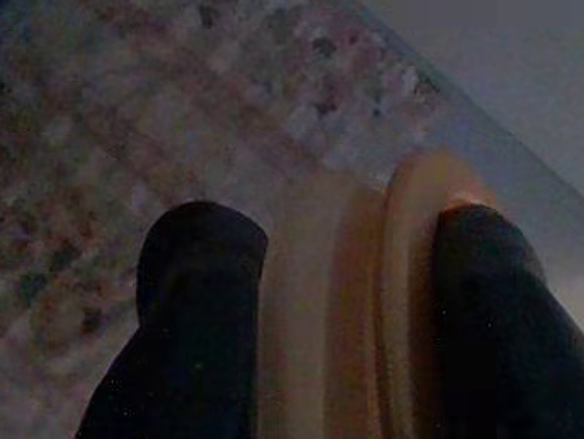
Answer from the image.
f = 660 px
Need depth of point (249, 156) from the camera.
around 68.4 centimeters

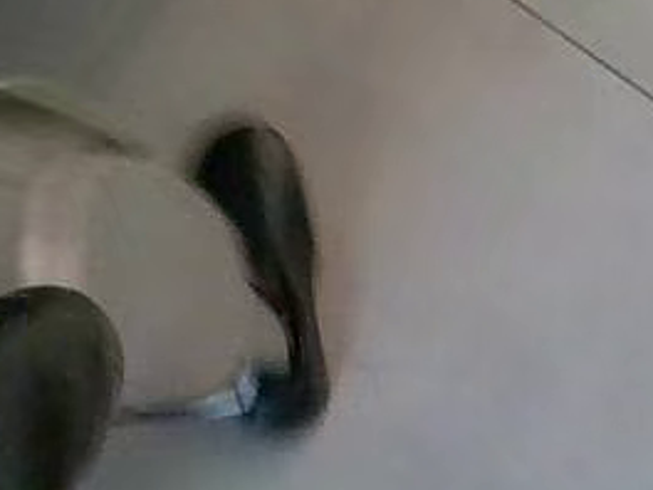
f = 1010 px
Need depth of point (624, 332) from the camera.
around 62.2 centimeters

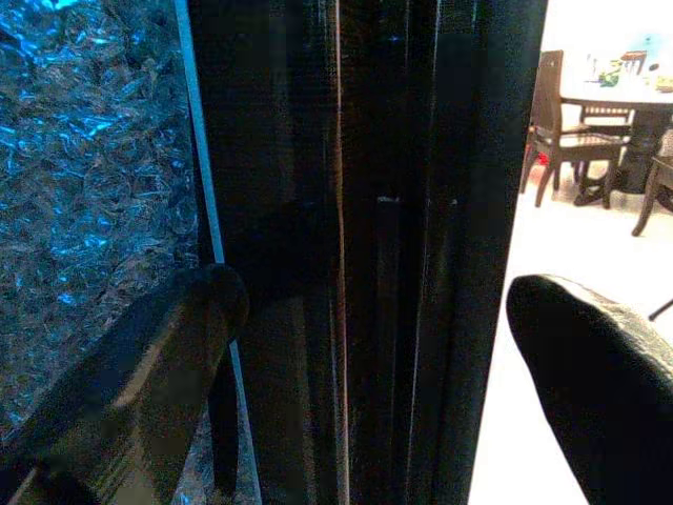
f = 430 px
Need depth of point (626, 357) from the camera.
around 6.5 centimeters

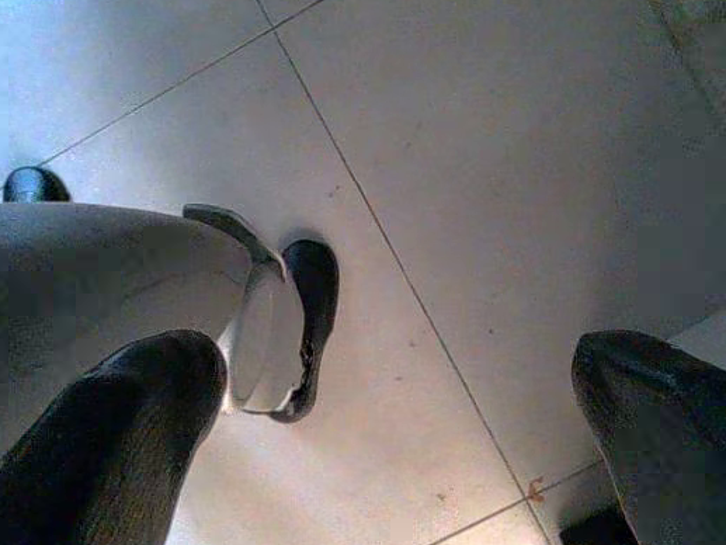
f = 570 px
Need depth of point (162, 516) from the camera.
around 8.1 centimeters

